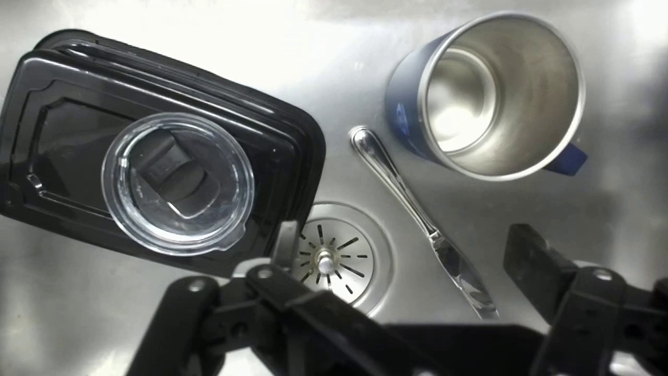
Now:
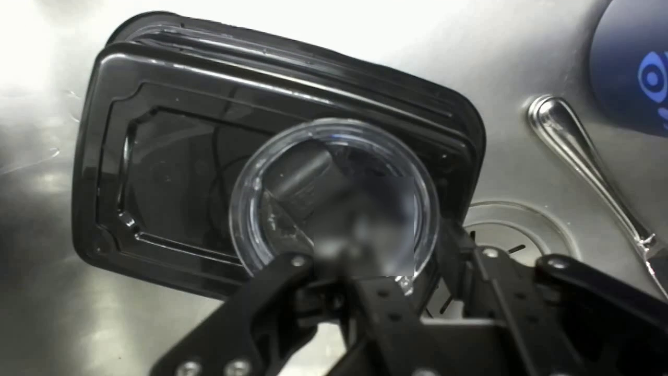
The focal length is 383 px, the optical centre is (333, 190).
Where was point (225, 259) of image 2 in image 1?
[106, 217]
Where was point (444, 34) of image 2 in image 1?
[294, 76]
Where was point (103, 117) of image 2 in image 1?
[23, 102]
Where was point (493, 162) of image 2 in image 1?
[328, 170]
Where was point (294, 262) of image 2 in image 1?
on the gripper
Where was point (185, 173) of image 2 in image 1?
[81, 149]
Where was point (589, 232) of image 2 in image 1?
[396, 228]
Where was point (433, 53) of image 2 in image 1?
[286, 88]
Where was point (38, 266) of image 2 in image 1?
out of view
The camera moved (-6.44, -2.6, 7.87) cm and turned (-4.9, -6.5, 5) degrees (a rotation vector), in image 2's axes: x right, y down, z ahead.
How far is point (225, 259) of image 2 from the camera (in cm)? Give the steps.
Same point in image 1: (106, 217)
Lens distortion: small
Corrected for the turn = (106, 217) rotated by (4.9, 6.5, -5) degrees = (164, 200)
Parallax in x = 164 - 225 = -61 px
Pixels from centre = 164 - 333 = -169 px
Depth = (focal length * move right - pixels from centre * move ahead) / parallax = (383 * (-6.44) - (-169) * 7.87) / (-61) = (-2466.52 - (-1330.03)) / (-61) = -1136.49 / (-61) = 18.6 cm
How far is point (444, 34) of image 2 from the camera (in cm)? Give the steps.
Same point in image 1: (294, 76)
Lens distortion: small
Corrected for the turn = (294, 76) rotated by (4.9, 6.5, -5) degrees = (326, 42)
Parallax in x = 326 - 444 = -118 px
Pixels from centre = 326 - 333 = -7 px
Depth = (focal length * move right - pixels from centre * move ahead) / parallax = (383 * (-6.44) - (-7) * 7.87) / (-118) = (-2466.52 - (-55.09)) / (-118) = -2411.43 / (-118) = 20.4 cm
